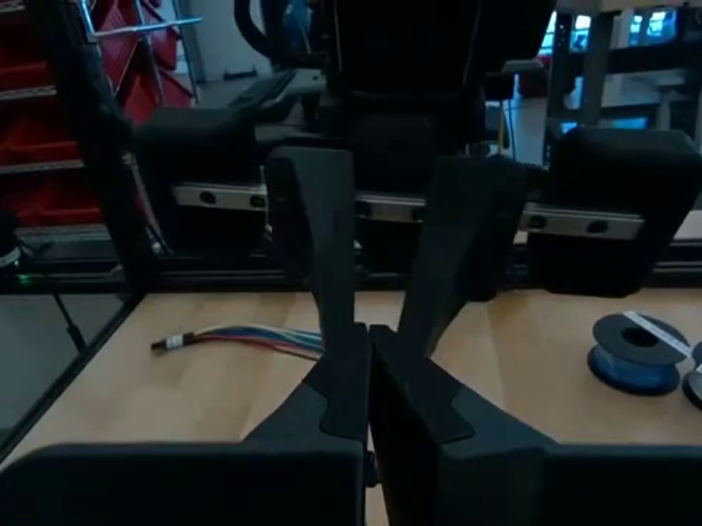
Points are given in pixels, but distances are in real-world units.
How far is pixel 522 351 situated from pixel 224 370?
28.7 cm

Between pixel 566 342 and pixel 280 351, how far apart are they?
0.276 m

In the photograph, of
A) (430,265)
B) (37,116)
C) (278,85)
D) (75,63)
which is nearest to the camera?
(430,265)

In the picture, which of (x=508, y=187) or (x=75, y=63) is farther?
(x=75, y=63)

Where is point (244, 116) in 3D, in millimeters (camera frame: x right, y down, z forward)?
(-41, -56, 178)

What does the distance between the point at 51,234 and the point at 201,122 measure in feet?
7.699

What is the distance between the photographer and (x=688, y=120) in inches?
74.47

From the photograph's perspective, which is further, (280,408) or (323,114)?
(323,114)

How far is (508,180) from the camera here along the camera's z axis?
157mm

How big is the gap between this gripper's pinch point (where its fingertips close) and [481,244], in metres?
0.067

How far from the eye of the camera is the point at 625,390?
0.394 metres

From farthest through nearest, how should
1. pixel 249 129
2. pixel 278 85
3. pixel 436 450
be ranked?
pixel 278 85 > pixel 249 129 > pixel 436 450

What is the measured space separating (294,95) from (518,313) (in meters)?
0.700

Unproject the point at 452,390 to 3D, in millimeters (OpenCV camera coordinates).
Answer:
(15, 20, 73)

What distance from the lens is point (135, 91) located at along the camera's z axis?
214.1cm

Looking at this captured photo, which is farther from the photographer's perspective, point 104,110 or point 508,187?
point 104,110

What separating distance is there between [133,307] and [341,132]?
1.627 ft

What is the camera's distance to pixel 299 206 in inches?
6.20

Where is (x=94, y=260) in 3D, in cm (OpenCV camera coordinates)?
(-36.7, -0.3, 65.0)

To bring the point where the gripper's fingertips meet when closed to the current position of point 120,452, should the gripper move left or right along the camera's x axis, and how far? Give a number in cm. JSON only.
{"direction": "left", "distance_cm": 2.1}

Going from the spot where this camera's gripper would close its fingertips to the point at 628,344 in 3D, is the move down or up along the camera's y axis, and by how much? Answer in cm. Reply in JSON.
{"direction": "down", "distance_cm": 4.7}

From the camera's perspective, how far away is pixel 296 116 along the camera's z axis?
37.98 inches

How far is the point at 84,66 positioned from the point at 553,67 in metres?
2.389

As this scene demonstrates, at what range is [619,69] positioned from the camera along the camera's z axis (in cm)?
206.3

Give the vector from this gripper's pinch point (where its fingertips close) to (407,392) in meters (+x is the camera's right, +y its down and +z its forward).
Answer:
(0.004, 0.001, -0.037)

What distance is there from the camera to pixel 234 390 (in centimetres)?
43.9

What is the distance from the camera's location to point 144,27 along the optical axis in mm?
1990
